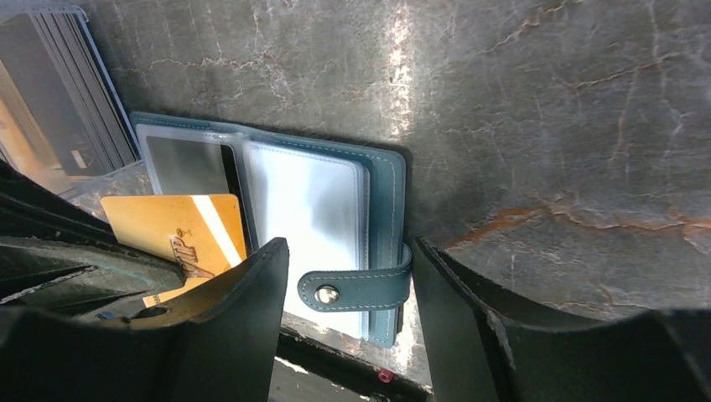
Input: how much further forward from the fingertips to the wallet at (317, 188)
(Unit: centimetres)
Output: Approximately 2.0 cm
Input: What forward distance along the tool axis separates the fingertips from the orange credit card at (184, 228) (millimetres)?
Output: Approximately 10 mm
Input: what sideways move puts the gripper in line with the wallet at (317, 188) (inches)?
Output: 0.6 in to the left
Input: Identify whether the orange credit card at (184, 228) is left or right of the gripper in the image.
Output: Left
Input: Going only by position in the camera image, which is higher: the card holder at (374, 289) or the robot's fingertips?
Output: The robot's fingertips
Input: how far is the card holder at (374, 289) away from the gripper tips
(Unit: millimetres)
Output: Approximately 23 mm
